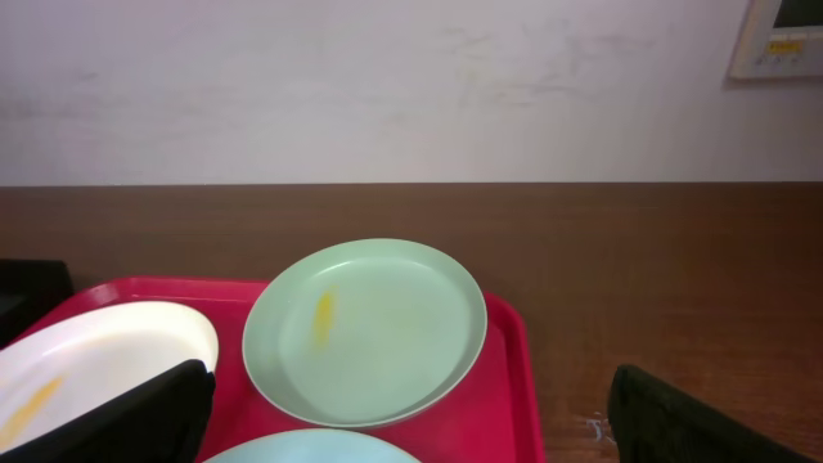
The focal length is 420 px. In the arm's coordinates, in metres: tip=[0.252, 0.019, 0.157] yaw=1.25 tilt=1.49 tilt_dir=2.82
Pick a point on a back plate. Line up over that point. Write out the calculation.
Back plate: at (364, 329)
Where the gripper would land: below the image
Error right in the image ≈ -0.045 m
Error up in the image ≈ 0.194 m
Image right, in the arm's axes = (cos(yaw), sin(yaw)) = (cos(1.25), sin(1.25)) = (0.315, 0.949)
Image up, in the arm's axes = (-sin(yaw), cos(yaw)) = (-0.949, 0.315)
Move = error right × image right + error up × image up = -0.045 × (0.315, 0.949) + 0.194 × (-0.949, 0.315) = (-0.198, 0.018) m
Target = tip + move = (0.252, 0.019) + (-0.198, 0.018) = (0.054, 0.037) m
Length of the move = √((-0.198)² + 0.018²) = 0.199 m
Already lined up (within 0.02 m)? 0.199 ≥ 0.02, so no
